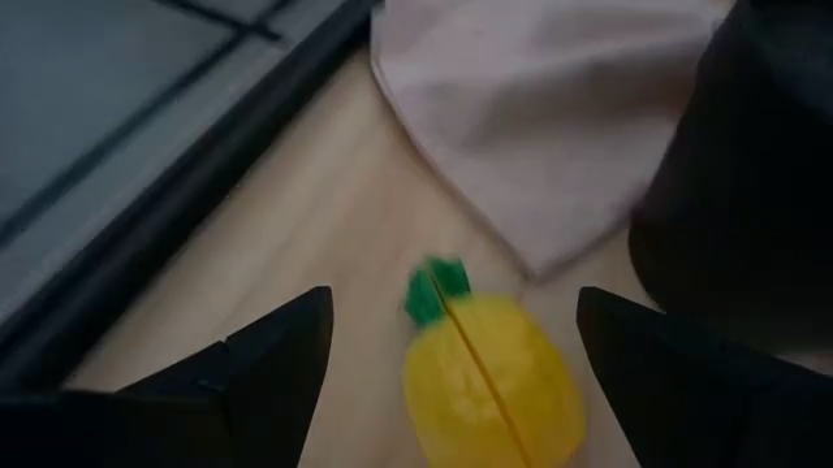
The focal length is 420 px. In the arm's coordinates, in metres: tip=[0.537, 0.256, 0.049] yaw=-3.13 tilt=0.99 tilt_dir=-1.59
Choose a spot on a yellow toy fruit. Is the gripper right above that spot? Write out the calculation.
Yellow toy fruit: pixel (492, 381)
Where the gripper would land: (454, 325)
Error right in the picture ≈ 0.009 m
Error up in the picture ≈ -0.016 m
Picture right, in the arm's axes = (cos(yaw), sin(yaw)) = (cos(-3.13), sin(-3.13)) = (-1.000, -0.012)
Picture up, in the arm's axes = (-sin(yaw), cos(yaw)) = (0.012, -1.000)
Move = error right × picture right + error up × picture up = 0.009 × (-1.000, -0.012) + (-0.016) × (0.012, -1.000) = (-0.009, 0.016) m
Goal = tip + move = (0.537, 0.256) + (-0.009, 0.016) = (0.528, 0.272) m
Length of the move = √((-0.009)² + 0.016²) = 0.018 m
Lined up (within 0.02 m)? 0.018 < 0.02, so yes
